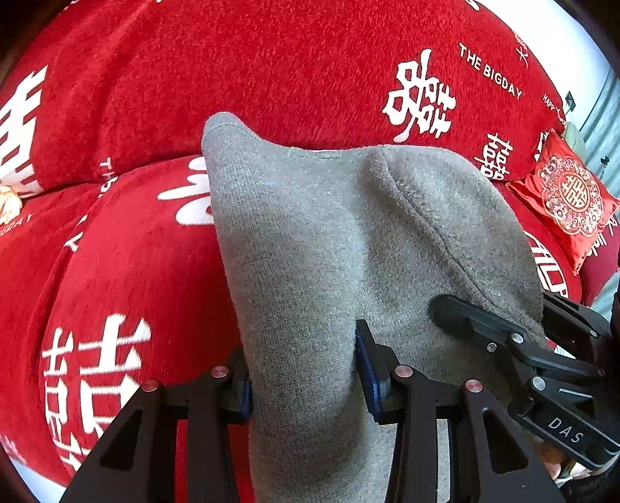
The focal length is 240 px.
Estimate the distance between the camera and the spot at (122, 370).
around 146 mm
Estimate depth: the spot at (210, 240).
around 243 mm
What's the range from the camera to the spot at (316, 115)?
around 333 mm
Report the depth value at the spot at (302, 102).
around 308 mm
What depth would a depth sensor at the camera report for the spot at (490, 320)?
around 89 mm
